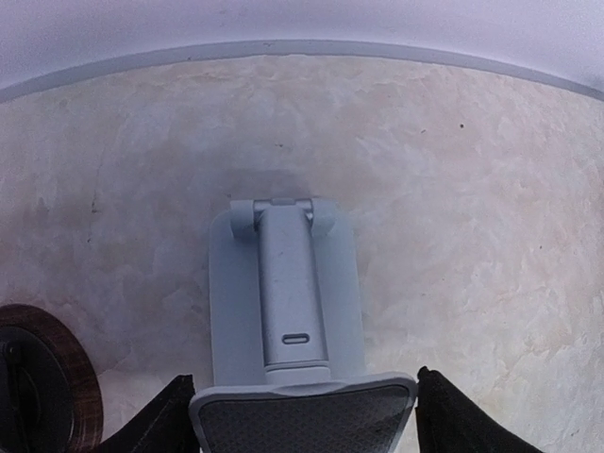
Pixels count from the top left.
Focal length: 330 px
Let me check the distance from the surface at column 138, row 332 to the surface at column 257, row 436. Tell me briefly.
They're about 85 millimeters apart.
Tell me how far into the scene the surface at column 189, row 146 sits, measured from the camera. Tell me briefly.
That's 167 millimeters.
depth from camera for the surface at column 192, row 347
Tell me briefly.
Estimated at 138 millimeters.
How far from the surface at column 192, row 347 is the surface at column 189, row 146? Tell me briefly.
I get 101 millimeters.
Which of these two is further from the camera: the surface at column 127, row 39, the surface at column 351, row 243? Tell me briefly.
Looks like the surface at column 127, row 39.
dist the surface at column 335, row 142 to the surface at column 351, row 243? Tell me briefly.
About 57 millimeters apart.
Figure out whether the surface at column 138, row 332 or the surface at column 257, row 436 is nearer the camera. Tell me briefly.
The surface at column 257, row 436, by the look of it.
